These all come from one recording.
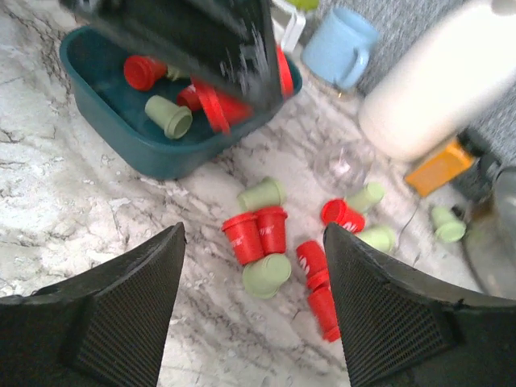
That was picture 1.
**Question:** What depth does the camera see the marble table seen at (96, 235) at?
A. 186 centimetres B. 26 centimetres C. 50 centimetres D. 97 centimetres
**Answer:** B

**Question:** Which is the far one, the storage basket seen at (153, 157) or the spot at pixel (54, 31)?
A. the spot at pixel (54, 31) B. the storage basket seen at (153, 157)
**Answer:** A

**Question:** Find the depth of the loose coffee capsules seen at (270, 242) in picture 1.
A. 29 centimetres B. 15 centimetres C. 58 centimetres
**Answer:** A

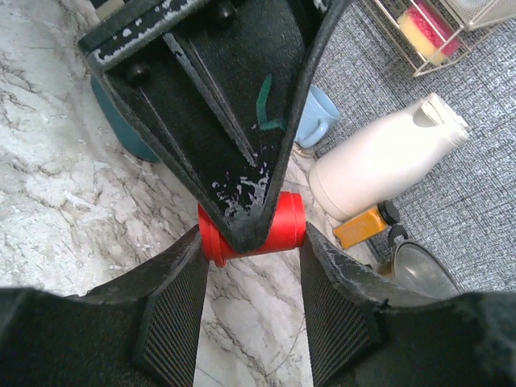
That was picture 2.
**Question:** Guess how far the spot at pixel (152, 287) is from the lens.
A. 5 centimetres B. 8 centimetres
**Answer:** B

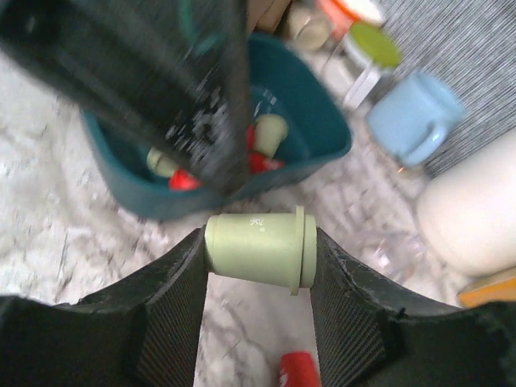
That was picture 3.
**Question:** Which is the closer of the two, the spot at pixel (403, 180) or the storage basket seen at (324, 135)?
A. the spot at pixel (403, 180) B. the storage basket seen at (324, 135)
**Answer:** B

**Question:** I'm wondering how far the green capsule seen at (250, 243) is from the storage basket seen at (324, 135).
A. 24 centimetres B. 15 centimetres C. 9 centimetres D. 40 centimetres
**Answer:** A

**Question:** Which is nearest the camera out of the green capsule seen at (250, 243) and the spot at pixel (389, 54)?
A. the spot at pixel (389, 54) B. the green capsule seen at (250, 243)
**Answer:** B

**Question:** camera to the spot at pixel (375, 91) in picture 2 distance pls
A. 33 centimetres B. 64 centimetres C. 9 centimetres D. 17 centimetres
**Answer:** B

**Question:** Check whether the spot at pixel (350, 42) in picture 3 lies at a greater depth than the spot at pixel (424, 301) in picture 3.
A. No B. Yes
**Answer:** B

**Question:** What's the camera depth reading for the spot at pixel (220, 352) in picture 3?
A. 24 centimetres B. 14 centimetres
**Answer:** A

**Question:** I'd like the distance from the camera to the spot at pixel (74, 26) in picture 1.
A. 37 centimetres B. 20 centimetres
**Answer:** A

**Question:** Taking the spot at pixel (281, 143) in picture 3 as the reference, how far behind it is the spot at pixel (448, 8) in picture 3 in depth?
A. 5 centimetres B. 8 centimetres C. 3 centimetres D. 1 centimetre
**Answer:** B

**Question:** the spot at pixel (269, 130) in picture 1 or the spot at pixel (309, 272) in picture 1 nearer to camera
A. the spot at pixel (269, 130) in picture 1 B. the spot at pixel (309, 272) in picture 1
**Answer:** B

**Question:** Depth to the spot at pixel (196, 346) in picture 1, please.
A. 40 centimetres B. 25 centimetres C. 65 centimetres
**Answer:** B

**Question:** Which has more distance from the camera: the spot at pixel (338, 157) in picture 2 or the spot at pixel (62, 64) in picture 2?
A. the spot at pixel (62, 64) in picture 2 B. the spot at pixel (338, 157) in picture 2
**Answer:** B

